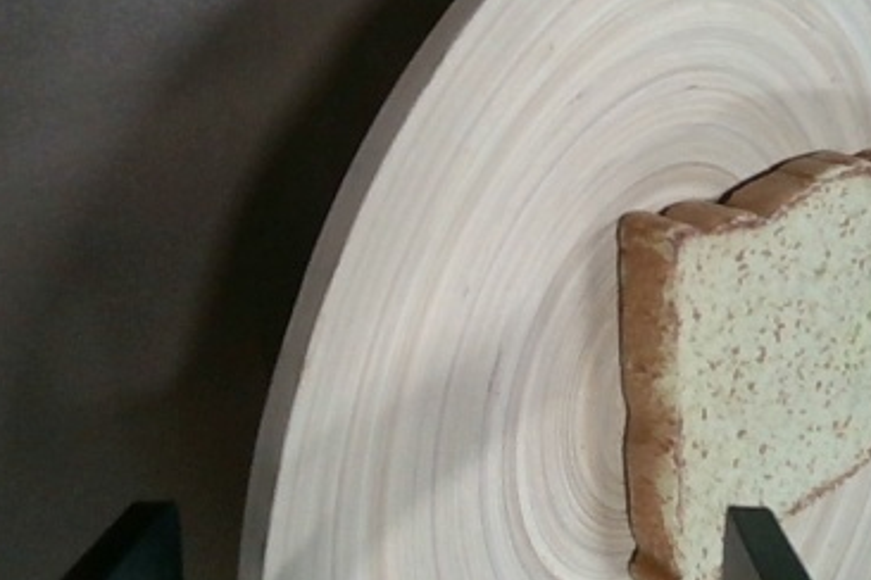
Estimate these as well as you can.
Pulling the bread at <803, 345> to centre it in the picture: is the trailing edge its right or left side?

right

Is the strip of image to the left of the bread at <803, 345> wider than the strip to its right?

yes

